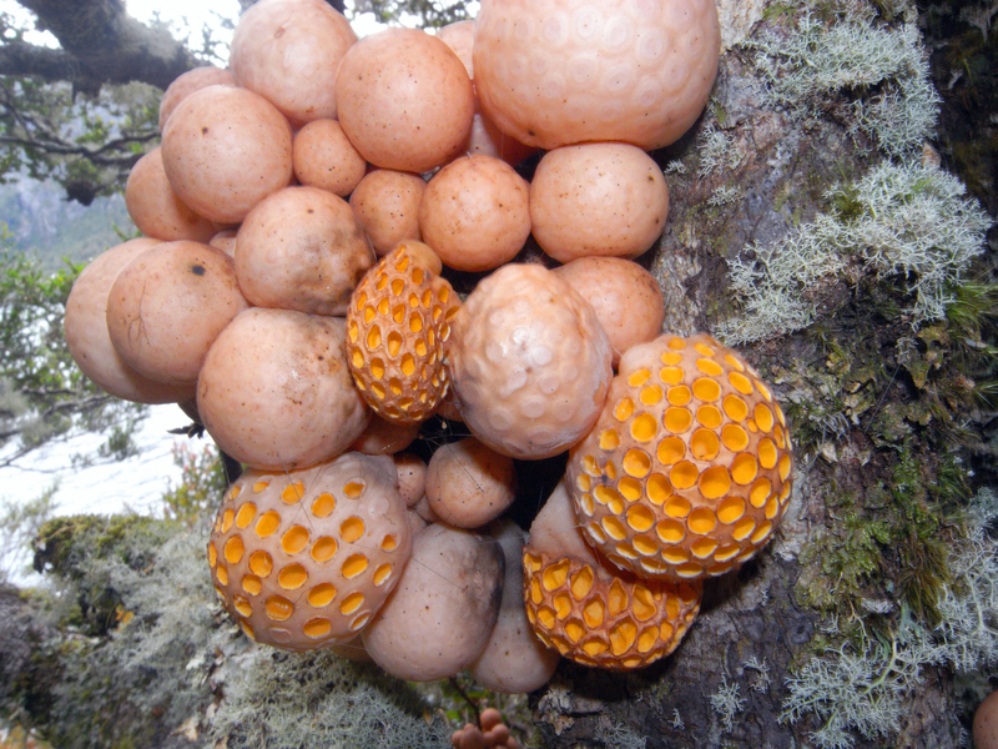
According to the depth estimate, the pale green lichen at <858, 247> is 5.1 in from the camera.
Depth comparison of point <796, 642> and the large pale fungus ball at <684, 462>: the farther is point <796, 642>.
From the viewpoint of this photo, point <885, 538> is 5.2 in away.
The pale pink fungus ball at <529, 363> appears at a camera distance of 4.5 in.
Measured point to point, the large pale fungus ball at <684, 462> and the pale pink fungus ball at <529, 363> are 1.2 in apart.
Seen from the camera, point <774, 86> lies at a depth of 5.5 in.
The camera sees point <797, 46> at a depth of 5.4 in.
